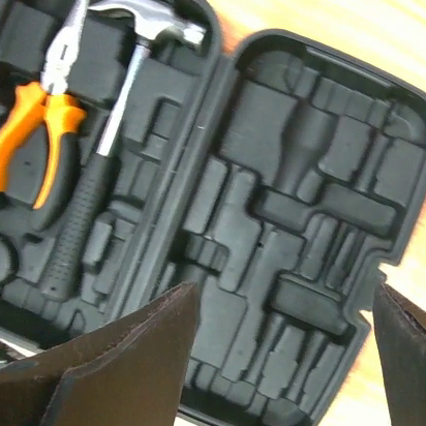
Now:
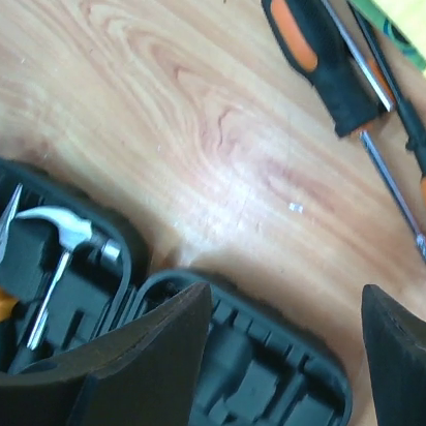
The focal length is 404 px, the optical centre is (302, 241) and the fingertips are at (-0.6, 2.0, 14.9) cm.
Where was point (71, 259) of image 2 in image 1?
[148, 50]
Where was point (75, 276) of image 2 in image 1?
[155, 64]
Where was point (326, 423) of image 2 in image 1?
[419, 162]
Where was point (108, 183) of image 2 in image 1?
out of view
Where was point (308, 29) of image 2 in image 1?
out of view
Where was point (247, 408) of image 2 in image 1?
[343, 165]
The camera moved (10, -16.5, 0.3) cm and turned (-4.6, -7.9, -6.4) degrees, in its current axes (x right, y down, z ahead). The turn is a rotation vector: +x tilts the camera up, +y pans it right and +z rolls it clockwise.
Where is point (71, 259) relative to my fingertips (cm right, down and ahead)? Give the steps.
In image 1: (148, 50)
Lens distortion: small
With the camera's turn undone = (148, 50) rotated by (4.6, 7.9, 6.4) degrees = (227, 4)
Disparity in y = 4 - 259 = -255 px
Pixels from centre = 4 - 241 = -237 px
Depth = (focal length · move down - pixels from centre · move ahead) / disparity = (404 · (-16.5) - (-237) · 0.3) / (-255) = (-6666 - (-71.1)) / (-255) = -6594.9 / (-255) = 25.9 cm
Right of the camera = (x - centre x) · depth / focal length = (71 - 302) · 25.9 / 404 = -14.8 cm
Down from the camera = (y - centre y) · depth / focal length = (259 - 241) · 25.9 / 404 = 1.2 cm
From the fingertips = (right, down, depth) - fingertips = (-14.8, 1.2, 25.9) - (-0.6, 2.0, 14.9) = (-14.2, -0.8, 11.0) cm
Between the fingers? no
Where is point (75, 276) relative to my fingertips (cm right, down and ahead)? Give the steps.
In image 1: (155, 64)
Lens distortion: small
With the camera's turn undone = (155, 64) rotated by (4.6, 7.9, 6.4) degrees = (233, 19)
Disparity in y = 19 - 276 = -257 px
Pixels from centre = 19 - 241 = -222 px
Depth = (focal length · move down - pixels from centre · move ahead) / disparity = (404 · (-16.5) - (-222) · 0.3) / (-257) = (-6666 - (-66.6)) / (-257) = -6599.4 / (-257) = 25.7 cm
Right of the camera ≈ -14.6 cm
Down from the camera ≈ 2.3 cm
From the fingertips = (right, down, depth) - fingertips = (-14.6, 2.3, 25.7) - (-0.6, 2.0, 14.9) = (-14.0, 0.3, 10.8) cm
Between the fingers? no
